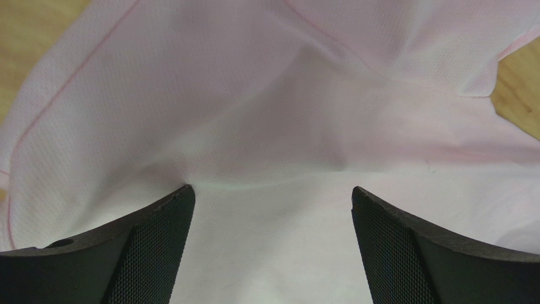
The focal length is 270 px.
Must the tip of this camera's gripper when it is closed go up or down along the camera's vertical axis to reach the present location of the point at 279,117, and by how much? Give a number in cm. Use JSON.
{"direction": "up", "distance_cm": 3.8}

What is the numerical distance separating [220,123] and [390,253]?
0.094 metres

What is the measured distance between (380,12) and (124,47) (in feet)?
0.377

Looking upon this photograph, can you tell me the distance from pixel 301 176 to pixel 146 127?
9.1 cm

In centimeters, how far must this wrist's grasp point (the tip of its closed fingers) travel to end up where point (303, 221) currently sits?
5.5

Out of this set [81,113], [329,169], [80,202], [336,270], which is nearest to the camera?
[81,113]

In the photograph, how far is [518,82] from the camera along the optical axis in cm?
17.9

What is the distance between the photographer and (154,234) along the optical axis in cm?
9.7

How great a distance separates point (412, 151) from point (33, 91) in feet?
0.678

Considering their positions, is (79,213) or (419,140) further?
(419,140)

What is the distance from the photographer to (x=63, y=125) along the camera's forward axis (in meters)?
0.116

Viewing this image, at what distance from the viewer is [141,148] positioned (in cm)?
13.0

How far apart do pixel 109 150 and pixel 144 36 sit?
5.5cm

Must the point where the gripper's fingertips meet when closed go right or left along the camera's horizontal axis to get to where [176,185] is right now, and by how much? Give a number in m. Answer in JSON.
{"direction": "left", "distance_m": 0.051}

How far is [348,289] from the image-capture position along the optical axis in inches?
10.31

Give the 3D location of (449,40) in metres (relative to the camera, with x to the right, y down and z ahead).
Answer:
(0.096, -0.062, 0.148)

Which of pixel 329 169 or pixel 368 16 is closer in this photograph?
pixel 368 16

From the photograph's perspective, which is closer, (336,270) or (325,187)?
(325,187)

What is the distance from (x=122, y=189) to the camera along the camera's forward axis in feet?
0.456

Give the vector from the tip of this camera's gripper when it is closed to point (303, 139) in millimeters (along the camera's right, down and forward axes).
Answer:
(18, -27, 6)

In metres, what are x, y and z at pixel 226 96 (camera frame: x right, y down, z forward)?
(-0.022, -0.027, 0.128)

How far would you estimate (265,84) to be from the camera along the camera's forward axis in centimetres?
13.2

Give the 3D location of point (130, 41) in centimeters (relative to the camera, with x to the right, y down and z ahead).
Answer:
(-5.7, -4.5, 10.7)

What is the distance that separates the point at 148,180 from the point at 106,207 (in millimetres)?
26

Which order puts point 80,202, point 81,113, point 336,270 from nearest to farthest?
point 81,113
point 80,202
point 336,270

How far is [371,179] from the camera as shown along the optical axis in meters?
0.188

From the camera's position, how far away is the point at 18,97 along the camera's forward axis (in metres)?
0.106
